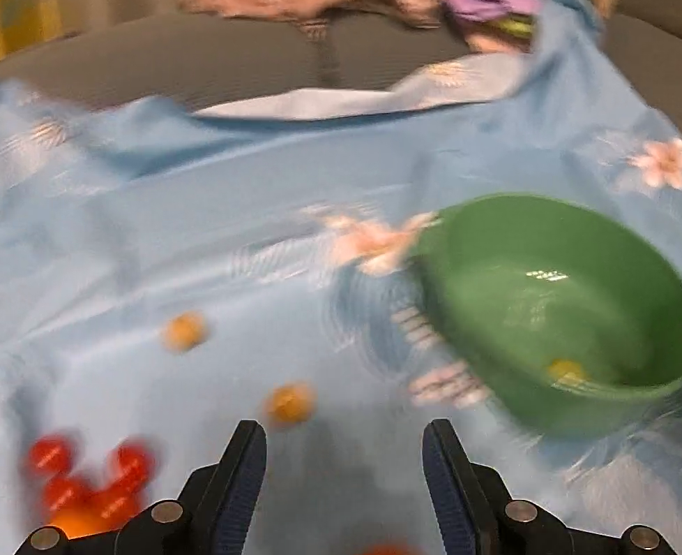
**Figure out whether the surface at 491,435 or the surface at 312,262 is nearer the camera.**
surface at 491,435

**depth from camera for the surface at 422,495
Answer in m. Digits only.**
0.214

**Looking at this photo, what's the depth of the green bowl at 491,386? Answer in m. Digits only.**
0.230

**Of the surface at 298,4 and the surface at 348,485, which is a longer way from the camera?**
surface at 298,4

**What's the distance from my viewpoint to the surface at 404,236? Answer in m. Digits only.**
0.348

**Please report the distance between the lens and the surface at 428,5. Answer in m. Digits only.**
0.572

